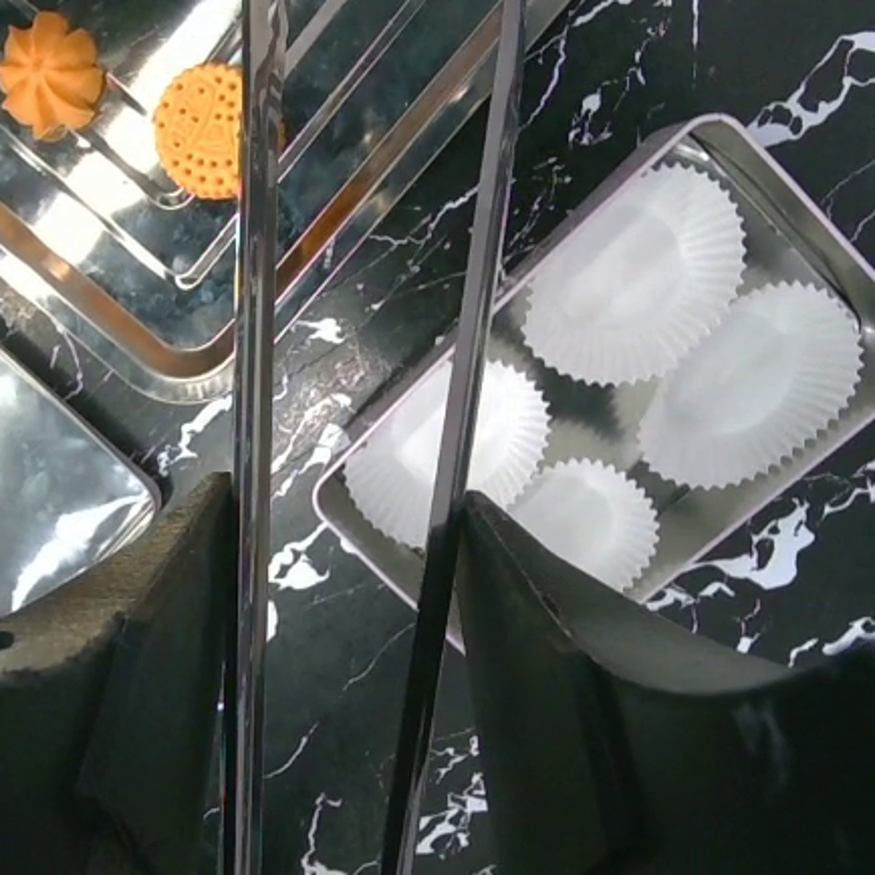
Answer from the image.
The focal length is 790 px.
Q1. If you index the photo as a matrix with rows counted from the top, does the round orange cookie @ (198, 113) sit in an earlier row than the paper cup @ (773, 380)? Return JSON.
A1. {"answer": "yes"}

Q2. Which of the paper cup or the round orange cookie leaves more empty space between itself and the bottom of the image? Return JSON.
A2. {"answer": "the round orange cookie"}

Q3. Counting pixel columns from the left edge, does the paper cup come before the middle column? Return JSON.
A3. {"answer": "no"}

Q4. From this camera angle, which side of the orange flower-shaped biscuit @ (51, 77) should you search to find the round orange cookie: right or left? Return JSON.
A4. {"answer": "right"}

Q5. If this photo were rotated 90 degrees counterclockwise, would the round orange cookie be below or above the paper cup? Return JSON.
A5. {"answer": "below"}

